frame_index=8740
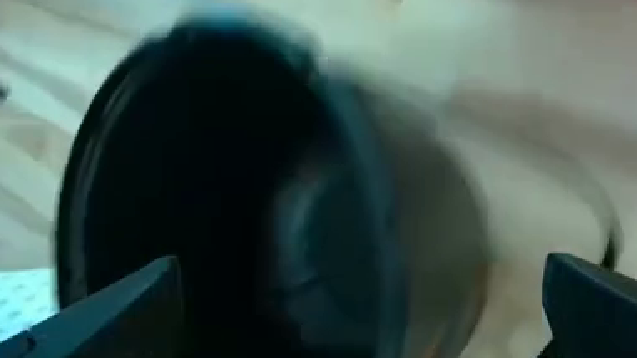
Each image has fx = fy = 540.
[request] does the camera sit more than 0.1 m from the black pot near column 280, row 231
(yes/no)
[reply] Yes
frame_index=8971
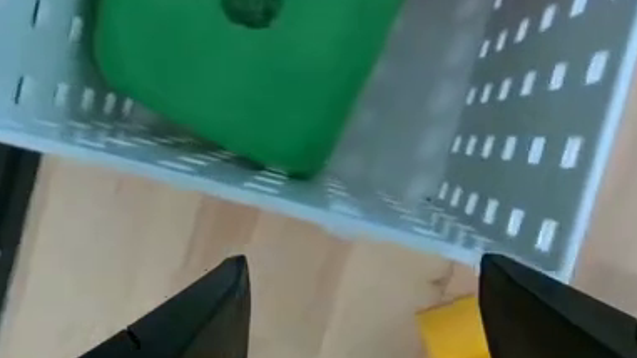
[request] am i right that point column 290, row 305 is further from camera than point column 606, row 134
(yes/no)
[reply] Yes
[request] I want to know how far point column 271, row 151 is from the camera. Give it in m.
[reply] 0.158
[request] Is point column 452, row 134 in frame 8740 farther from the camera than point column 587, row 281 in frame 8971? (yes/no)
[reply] Yes
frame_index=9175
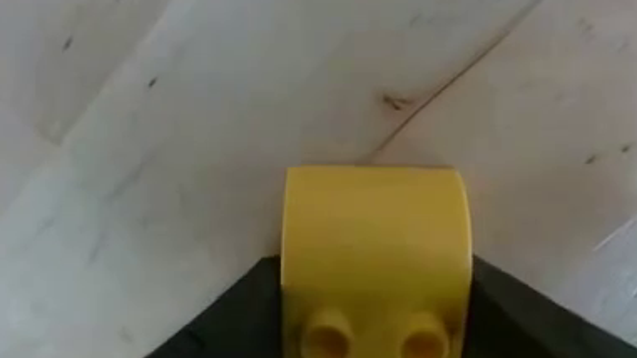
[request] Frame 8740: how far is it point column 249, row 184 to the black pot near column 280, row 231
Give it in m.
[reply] 0.033
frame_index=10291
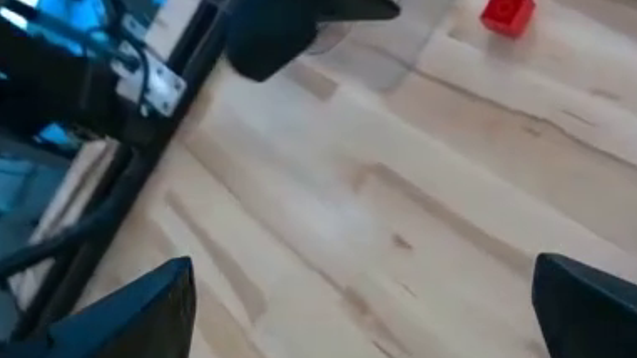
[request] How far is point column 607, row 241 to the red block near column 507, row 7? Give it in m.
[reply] 0.208
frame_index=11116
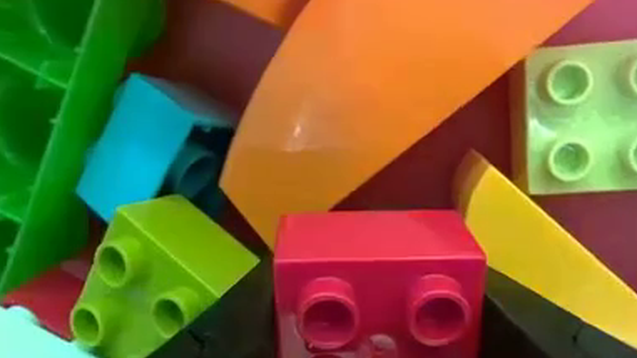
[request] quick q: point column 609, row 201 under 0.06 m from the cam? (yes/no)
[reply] No
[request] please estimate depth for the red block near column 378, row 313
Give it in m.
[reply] 0.087
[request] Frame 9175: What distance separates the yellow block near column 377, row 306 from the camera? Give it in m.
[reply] 0.090
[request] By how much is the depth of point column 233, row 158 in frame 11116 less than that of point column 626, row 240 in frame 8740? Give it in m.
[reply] 0.114
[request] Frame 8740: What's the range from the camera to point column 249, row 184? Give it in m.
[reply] 0.293
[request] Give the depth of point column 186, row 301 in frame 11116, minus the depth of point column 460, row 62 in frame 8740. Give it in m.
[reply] -0.176
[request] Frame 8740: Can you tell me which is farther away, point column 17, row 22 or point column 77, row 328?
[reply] point column 17, row 22
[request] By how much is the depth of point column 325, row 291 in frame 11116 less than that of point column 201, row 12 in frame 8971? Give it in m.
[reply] 0.067
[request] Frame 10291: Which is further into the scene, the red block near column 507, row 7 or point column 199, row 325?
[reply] point column 199, row 325
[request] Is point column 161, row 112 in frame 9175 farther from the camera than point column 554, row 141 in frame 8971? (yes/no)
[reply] No
